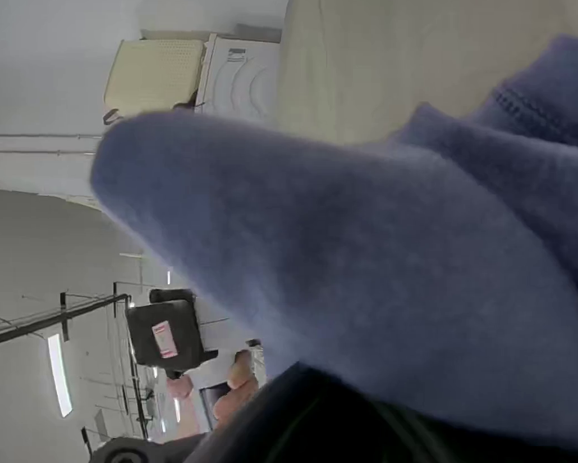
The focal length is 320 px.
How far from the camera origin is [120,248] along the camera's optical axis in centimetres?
582.0

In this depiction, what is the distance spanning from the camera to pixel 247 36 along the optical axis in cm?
142.6

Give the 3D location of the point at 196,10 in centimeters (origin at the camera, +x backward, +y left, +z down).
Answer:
(-122.9, 48.4, -99.9)

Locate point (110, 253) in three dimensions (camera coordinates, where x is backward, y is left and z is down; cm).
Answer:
(-578.6, 355.0, 49.5)

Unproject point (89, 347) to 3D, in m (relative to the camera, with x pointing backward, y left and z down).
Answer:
(-5.132, 3.811, 2.209)

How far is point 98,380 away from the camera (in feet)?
16.60

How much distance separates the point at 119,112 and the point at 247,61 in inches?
27.23

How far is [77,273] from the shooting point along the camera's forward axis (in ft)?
18.43

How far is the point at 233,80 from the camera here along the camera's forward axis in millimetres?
1254

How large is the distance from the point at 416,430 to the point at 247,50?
1501 millimetres

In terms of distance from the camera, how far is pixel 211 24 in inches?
52.45

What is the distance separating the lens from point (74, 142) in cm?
199.0

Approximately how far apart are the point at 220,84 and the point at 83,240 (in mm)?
5984

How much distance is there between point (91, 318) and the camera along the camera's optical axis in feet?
17.23

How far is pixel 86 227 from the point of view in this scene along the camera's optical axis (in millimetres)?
5763

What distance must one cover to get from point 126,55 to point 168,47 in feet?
0.72

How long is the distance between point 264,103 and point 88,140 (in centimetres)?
155.7
